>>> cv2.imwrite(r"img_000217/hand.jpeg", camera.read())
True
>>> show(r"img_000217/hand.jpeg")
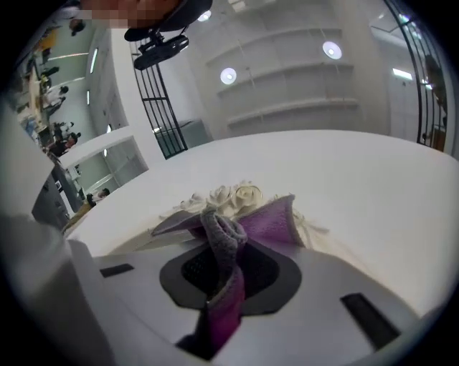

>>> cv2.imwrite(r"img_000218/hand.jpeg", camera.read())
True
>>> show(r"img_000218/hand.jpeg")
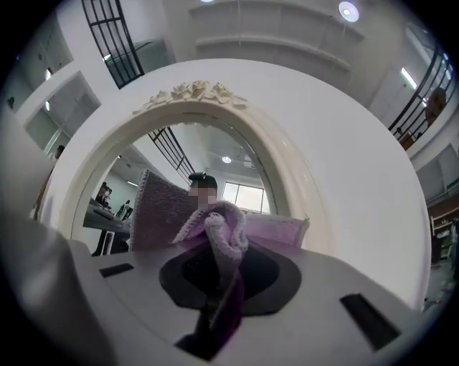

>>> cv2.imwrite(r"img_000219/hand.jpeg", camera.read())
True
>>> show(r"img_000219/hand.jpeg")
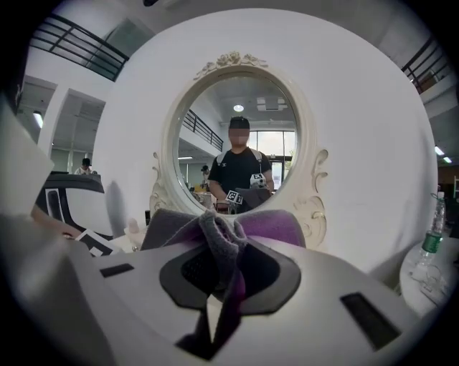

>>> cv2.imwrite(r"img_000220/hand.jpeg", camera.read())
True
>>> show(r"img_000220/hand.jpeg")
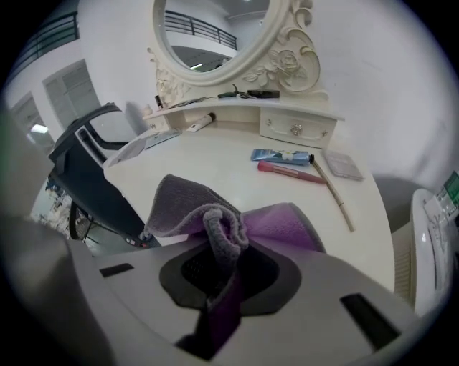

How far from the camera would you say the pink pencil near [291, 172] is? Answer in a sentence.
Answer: From the look of it, the pink pencil near [291, 172] is 162mm from the camera.
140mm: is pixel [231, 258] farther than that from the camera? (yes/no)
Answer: No
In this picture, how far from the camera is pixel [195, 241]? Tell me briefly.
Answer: In camera coordinates, pixel [195, 241] has a depth of 82mm.
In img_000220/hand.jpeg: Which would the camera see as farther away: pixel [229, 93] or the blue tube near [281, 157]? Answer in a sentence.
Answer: Of the two, pixel [229, 93] and the blue tube near [281, 157], the farther is pixel [229, 93].
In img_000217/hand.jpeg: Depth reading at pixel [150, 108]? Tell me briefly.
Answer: From the lens, pixel [150, 108] is about 1995mm away.
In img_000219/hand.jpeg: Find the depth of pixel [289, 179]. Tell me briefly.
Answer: The picture puts pixel [289, 179] at a depth of 265mm.
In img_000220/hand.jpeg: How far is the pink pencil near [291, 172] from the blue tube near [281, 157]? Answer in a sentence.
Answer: A string stretched from the pink pencil near [291, 172] to the blue tube near [281, 157] would measure 41mm.
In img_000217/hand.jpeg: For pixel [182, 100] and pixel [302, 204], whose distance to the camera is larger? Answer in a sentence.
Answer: From the camera's viewpoint, the farther of pixel [182, 100] and pixel [302, 204] is pixel [182, 100].
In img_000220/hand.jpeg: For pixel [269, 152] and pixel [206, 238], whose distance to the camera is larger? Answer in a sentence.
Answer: Of pixel [269, 152] and pixel [206, 238], the one sitting further away is pixel [269, 152].
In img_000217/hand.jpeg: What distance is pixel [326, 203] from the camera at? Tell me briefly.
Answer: The camera sees pixel [326, 203] at a depth of 125mm.
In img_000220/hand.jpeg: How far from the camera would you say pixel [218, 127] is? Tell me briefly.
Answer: Measured from the camera, pixel [218, 127] is 360mm away.
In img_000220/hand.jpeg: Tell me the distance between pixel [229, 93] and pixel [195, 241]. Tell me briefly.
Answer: Measured in 3D, the distance from pixel [229, 93] to pixel [195, 241] is 397mm.
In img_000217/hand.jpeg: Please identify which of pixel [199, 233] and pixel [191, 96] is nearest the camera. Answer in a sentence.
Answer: Of pixel [199, 233] and pixel [191, 96], the camera is closer to pixel [199, 233].
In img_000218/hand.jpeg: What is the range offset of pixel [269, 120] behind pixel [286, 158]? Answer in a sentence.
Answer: The additional distance from the camera to pixel [269, 120], beyond pixel [286, 158], is 33mm.
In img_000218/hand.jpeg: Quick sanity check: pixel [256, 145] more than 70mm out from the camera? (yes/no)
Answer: Yes
